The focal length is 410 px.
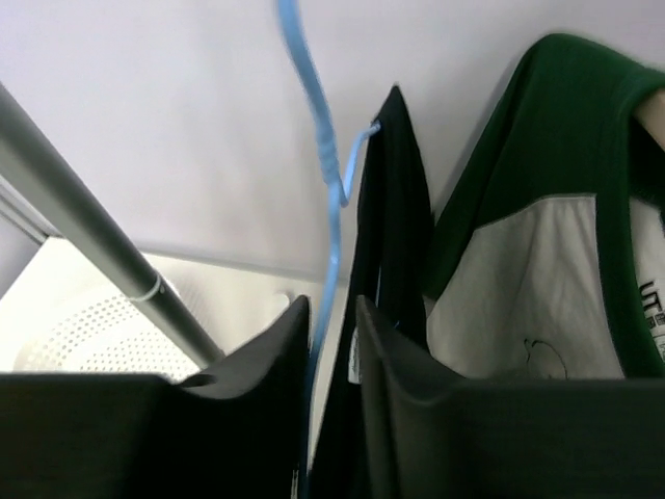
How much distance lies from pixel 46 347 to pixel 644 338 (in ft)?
2.256

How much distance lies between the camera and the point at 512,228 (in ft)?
1.072

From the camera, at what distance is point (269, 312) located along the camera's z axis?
627mm

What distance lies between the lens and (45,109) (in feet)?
1.582

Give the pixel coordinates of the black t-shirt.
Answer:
(393,208)

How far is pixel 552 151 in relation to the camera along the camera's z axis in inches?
10.06

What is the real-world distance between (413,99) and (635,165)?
20.8cm

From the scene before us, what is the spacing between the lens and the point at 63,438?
0.032m

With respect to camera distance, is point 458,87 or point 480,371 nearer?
point 458,87

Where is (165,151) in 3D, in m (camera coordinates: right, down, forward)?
(-0.209, -0.123, 0.492)

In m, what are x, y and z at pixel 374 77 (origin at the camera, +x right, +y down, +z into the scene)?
(0.032, -0.151, 0.350)

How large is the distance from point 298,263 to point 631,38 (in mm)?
481

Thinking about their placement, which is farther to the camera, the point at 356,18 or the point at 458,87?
the point at 458,87

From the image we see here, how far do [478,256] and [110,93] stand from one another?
1.382 ft

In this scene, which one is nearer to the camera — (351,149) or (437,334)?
(351,149)

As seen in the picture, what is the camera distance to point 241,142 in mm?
452

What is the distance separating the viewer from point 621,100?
183 millimetres

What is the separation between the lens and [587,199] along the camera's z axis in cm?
22.3

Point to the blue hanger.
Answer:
[330,177]
